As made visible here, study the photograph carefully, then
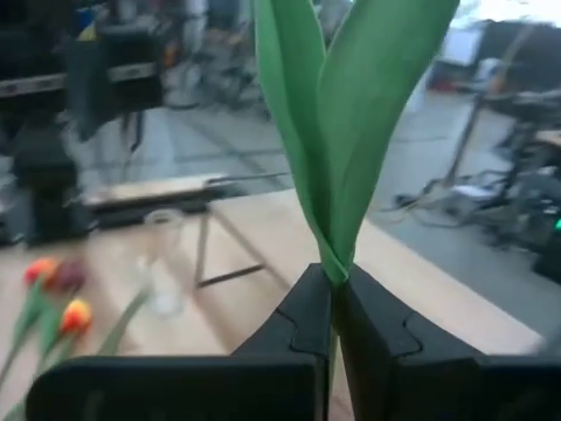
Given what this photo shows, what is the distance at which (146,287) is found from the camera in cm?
58.2

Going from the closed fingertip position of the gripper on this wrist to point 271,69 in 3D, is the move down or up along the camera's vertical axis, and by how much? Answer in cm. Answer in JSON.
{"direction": "up", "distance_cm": 5.3}

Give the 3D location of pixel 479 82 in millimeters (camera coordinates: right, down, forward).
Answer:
(1599, -1026, 2962)

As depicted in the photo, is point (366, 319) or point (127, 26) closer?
point (366, 319)

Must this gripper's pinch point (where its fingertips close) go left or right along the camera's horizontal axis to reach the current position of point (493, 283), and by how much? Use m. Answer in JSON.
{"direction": "right", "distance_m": 1.308}

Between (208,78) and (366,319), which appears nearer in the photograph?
(366,319)

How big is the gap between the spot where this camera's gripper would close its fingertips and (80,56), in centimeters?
25.5

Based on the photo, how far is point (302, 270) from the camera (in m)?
0.429

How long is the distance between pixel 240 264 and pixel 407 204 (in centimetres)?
274.9

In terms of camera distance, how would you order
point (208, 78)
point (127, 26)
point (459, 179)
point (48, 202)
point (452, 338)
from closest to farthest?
point (452, 338) → point (127, 26) → point (48, 202) → point (459, 179) → point (208, 78)

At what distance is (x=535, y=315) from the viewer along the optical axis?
80.92 inches

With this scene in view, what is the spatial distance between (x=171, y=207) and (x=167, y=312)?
287 mm

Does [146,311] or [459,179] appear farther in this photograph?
[459,179]

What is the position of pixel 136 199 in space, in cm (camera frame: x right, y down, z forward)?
(-29.1, -2.2, 77.7)

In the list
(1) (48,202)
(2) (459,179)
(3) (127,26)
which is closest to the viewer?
(3) (127,26)

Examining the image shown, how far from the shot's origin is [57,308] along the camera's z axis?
0.513 m

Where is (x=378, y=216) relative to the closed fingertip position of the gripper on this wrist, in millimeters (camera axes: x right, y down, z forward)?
(734, 31, 2771)

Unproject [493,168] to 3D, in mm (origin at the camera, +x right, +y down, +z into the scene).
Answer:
(1913, -372, 3308)

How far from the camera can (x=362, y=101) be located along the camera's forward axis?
3.41 inches

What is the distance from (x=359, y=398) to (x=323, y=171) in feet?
0.170

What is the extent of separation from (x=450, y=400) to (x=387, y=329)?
25 millimetres

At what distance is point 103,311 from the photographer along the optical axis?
52.5cm

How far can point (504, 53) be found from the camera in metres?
2.822

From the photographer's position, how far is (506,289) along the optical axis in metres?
2.251

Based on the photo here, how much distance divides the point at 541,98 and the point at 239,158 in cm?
247.0

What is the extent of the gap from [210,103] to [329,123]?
5169 mm

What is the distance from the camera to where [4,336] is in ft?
1.534
